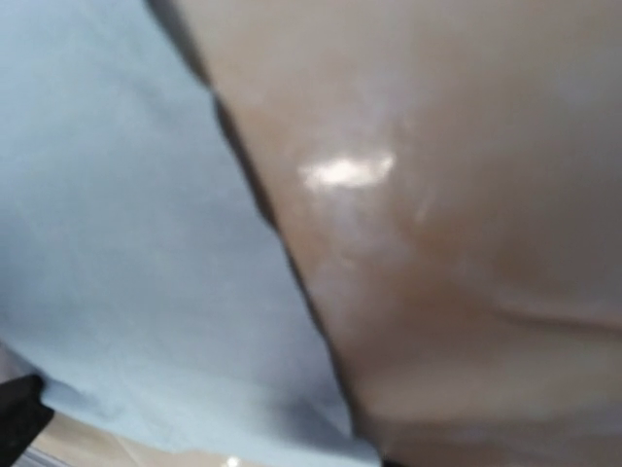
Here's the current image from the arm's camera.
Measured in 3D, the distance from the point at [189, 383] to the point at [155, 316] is 0.019 m.
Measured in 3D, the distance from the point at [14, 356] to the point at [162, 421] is 0.072 m.
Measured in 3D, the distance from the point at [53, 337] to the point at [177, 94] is 0.092 m.
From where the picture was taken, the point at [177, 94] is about 0.062 m away.
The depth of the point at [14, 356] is 0.153 m.
